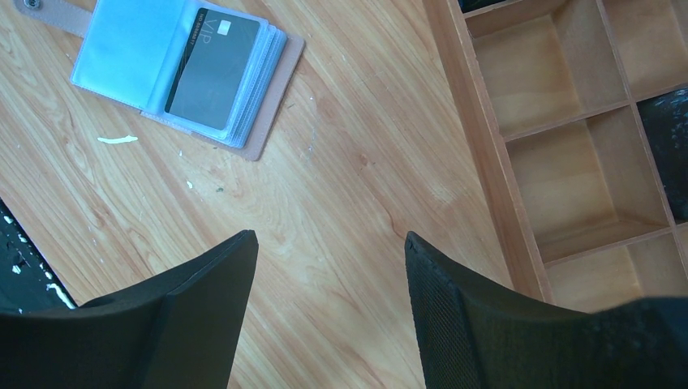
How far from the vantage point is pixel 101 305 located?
0.07 metres

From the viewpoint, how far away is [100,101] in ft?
0.93

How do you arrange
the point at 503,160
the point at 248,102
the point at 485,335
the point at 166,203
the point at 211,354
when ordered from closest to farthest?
1. the point at 485,335
2. the point at 211,354
3. the point at 503,160
4. the point at 248,102
5. the point at 166,203

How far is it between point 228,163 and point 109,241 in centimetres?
11.9

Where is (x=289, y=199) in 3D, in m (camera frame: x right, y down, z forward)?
(-0.041, 0.006, 0.275)

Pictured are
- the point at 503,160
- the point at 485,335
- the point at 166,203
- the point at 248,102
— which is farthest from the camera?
the point at 166,203

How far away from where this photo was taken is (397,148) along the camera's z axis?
271 millimetres

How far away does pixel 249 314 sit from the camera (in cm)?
27.8

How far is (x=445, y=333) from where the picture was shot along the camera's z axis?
0.09 metres

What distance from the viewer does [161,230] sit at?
0.28 metres

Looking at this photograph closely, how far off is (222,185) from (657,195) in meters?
0.30

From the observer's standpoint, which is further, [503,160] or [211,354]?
[503,160]

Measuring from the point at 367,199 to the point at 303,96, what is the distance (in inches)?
3.75

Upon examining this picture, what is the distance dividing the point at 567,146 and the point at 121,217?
0.35m

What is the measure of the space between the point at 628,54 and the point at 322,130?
0.23 metres

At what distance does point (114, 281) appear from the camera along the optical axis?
0.931 ft

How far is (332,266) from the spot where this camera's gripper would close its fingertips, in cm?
13.0

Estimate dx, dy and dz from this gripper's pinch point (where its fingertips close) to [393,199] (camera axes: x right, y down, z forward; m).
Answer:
(0.046, -0.014, 0.122)

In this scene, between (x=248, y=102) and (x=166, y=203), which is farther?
(x=166, y=203)

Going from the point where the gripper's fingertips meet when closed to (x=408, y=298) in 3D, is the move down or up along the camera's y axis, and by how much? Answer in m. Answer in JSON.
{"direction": "down", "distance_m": 0.063}

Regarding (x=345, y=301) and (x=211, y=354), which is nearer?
(x=211, y=354)

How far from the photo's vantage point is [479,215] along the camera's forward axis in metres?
0.27

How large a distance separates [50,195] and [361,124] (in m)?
0.26

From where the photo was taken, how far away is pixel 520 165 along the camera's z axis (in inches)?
10.34

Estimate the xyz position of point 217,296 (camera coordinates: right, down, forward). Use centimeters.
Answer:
(-3.7, 3.1, 10.4)

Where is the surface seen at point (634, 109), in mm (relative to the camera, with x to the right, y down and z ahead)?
(182, -52, 214)

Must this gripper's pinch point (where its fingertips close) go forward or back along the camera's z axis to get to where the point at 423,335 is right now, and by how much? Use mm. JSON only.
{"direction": "back", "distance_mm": 38}
